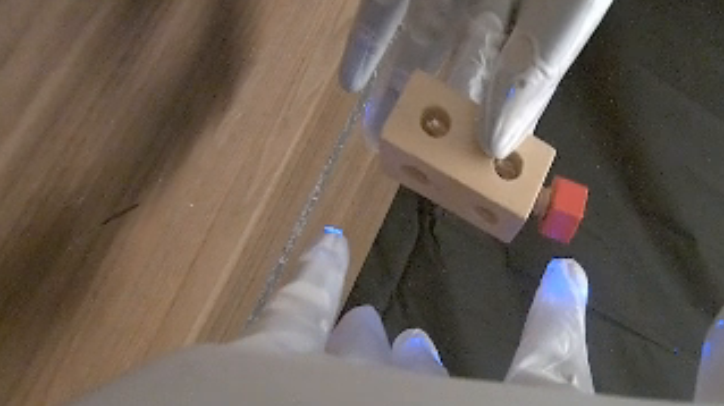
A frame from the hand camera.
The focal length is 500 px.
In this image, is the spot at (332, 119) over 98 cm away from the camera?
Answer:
nope
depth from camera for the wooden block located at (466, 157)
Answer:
19.9 cm
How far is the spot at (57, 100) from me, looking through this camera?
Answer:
22.3 cm
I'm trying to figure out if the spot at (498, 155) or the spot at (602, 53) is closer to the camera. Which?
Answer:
the spot at (498, 155)
